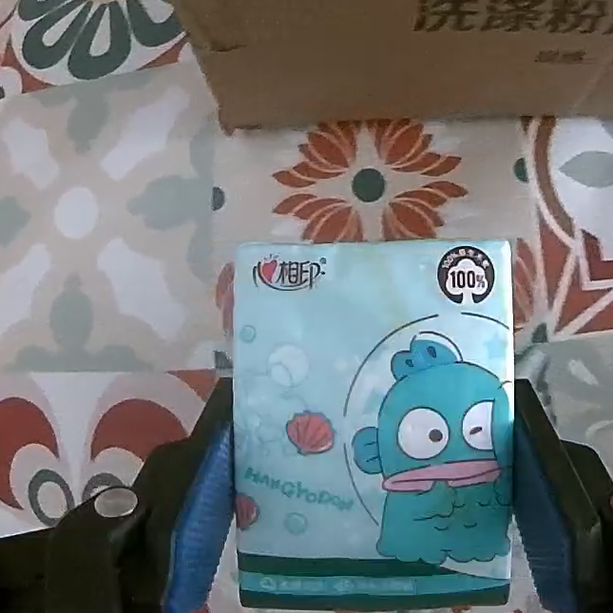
How broad is the light blue tissue pack at (371,355)? I need it in mm. Digits only. 49
How far from the camera would you say the light blue tissue pack at (371,355) is? I need it in mm. Digits only. 100
